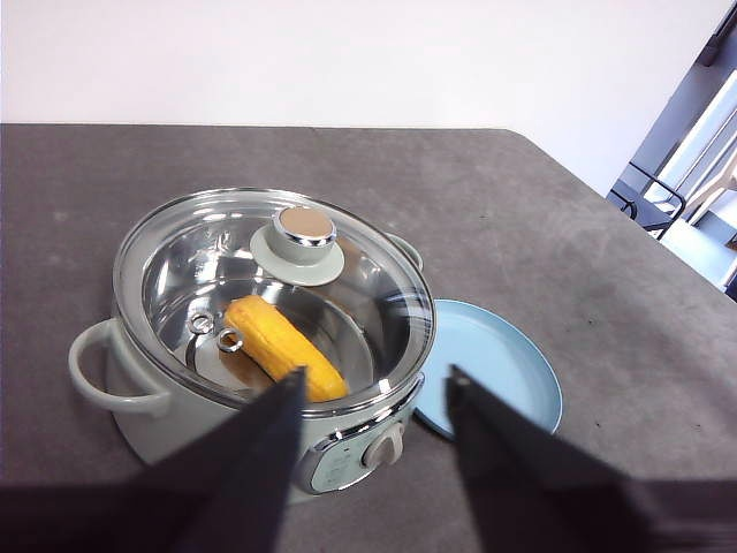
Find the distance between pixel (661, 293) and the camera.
I'd say 842 mm.

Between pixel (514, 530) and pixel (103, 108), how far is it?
About 797 mm.

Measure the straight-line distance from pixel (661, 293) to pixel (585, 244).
That's roughly 138 mm.

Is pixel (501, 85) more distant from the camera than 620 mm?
Yes

